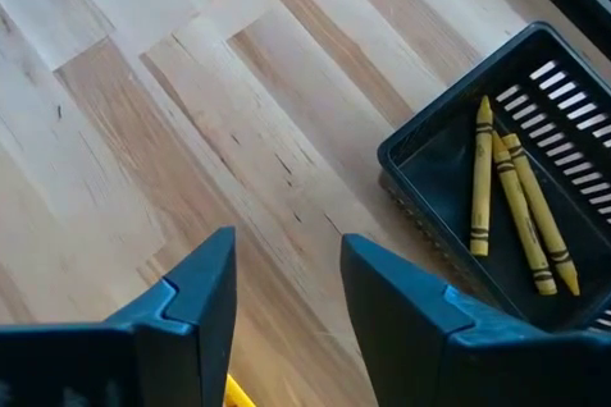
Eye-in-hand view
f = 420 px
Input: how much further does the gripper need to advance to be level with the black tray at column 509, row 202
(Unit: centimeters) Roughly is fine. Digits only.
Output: 11
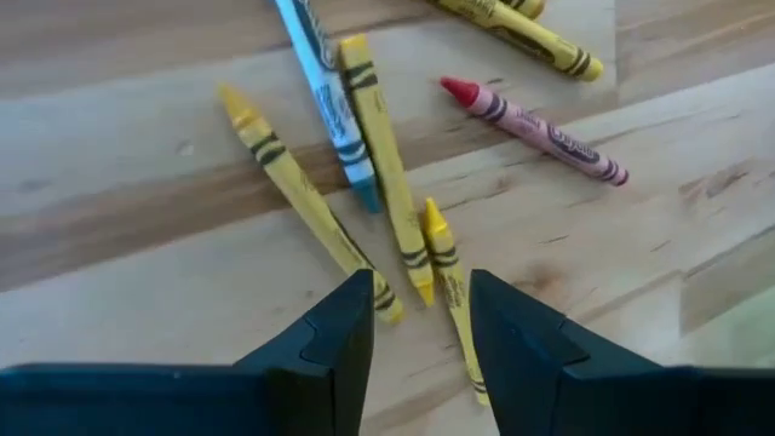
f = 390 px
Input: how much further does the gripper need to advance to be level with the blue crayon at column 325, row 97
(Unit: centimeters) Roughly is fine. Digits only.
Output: 2
